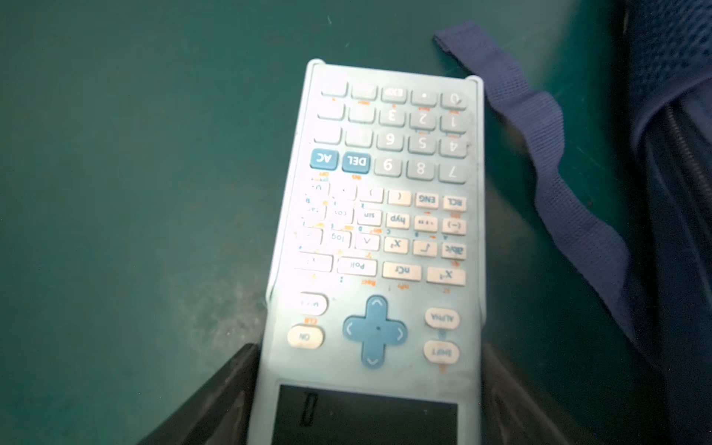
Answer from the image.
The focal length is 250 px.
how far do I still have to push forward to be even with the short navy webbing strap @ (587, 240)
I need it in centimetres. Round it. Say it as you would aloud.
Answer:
Three centimetres
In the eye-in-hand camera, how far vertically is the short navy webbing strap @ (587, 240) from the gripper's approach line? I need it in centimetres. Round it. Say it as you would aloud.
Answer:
Up three centimetres
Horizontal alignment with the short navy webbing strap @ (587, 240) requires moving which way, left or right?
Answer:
Right
